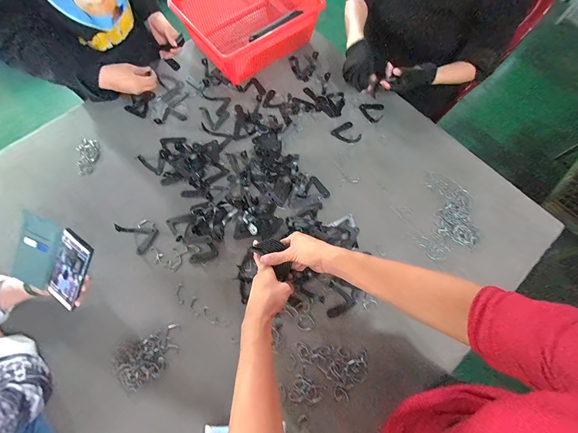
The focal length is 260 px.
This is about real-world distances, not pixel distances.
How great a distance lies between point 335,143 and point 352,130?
0.235 ft

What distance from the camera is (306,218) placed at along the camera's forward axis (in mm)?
698

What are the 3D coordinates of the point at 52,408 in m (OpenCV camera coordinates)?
(-0.495, 0.402, 0.551)

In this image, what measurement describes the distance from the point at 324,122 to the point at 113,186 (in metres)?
0.632

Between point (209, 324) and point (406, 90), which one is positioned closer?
point (209, 324)

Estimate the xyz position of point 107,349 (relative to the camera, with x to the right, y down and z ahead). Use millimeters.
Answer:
(-420, 308, 610)

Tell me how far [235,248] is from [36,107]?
2.046 meters

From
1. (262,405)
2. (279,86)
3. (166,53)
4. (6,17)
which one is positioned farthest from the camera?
(279,86)

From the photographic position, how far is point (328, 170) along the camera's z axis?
29.98 inches

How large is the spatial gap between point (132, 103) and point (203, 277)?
591 millimetres

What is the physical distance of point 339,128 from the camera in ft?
2.650

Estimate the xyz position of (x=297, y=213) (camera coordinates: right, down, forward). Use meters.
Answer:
(0.022, -0.009, 0.702)

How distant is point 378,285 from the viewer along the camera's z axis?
0.376 m

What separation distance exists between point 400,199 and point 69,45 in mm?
938

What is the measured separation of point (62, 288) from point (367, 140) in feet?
2.756

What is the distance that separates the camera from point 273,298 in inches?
15.08

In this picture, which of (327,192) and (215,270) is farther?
(327,192)

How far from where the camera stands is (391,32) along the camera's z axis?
893 millimetres

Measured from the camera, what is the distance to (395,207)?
0.729 metres

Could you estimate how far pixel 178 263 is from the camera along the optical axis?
662 millimetres

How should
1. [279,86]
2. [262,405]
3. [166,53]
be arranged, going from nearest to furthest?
1. [262,405]
2. [166,53]
3. [279,86]

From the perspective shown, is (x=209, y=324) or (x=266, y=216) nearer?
(x=209, y=324)

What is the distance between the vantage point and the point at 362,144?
2.554 ft
